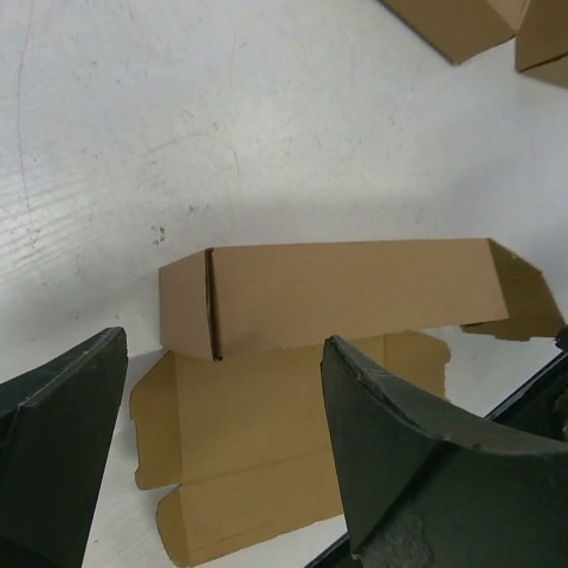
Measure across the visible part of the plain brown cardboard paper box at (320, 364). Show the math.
Real span ≈ 27.3 cm
Edges: (137, 430), (545, 284)
Span in the image = √((545 - 137)² + (430 - 284)²) = 433 px
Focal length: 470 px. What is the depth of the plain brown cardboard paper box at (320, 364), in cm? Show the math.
Depth = focal length · real span / span in the image = 470 · 27.3 / 433 = 29.6 cm
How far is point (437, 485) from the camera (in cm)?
6.2
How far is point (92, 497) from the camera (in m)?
0.12
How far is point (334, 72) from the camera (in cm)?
33.5
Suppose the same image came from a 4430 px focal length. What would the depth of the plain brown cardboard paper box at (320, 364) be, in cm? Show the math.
Depth = focal length · real span / span in the image = 4430 · 27.3 / 433 = 279.3 cm
